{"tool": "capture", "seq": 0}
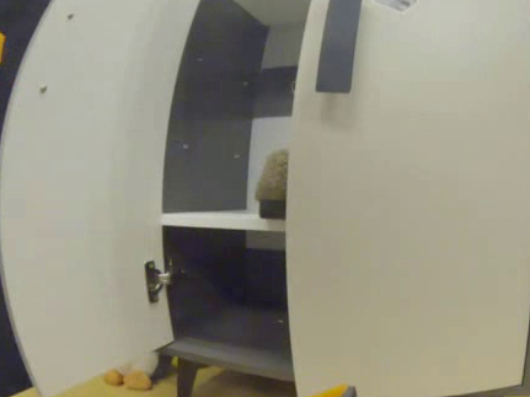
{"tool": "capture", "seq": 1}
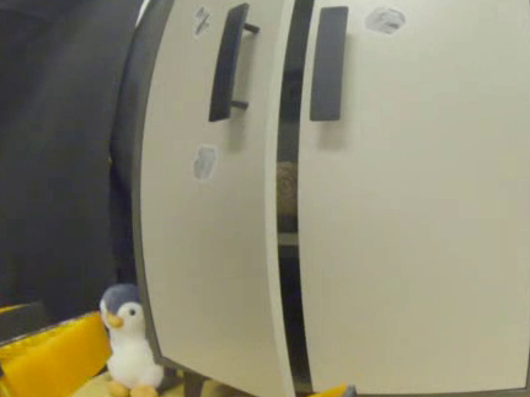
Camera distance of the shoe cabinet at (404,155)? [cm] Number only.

36.9

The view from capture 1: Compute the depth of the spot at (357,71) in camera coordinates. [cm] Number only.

38.4

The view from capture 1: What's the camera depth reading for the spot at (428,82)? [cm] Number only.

36.2

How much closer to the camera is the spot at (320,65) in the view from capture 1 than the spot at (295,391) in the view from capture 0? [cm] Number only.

19.2

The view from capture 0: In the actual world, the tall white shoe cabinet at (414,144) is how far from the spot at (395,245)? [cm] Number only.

11.4

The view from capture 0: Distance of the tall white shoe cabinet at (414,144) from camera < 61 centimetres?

Yes

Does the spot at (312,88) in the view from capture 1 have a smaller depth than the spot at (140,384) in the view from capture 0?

Yes

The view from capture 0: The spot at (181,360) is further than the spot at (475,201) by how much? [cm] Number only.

18.7

